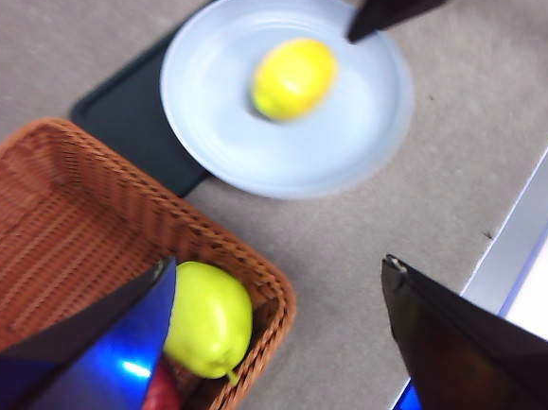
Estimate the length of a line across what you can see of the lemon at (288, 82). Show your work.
Physical size ≈ 8.6 cm
Opposite edges: (260, 111), (325, 46)
Size in pixels = √((325 - 260)² + (111 - 46)²) = 92 px
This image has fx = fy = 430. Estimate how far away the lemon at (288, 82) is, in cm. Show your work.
Distance = focal length · physical size / size in pixels = 430 · 8.6 / 92 = 40.2 cm
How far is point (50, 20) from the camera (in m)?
0.530
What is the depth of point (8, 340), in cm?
35.4
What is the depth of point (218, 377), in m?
0.291
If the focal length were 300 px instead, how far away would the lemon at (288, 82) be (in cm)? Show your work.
Distance = focal length · physical size / size in pixels = 300 · 8.6 / 92 = 28.0 cm
